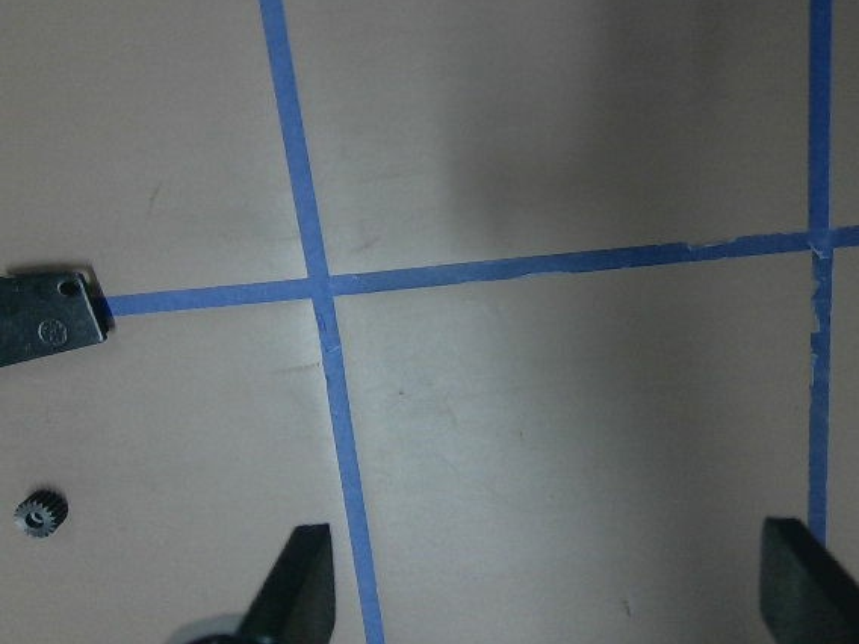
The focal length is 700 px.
Q: Fingertips: closer than 0.1m to the small dark toothed gear? Reply YES or NO.
A: NO
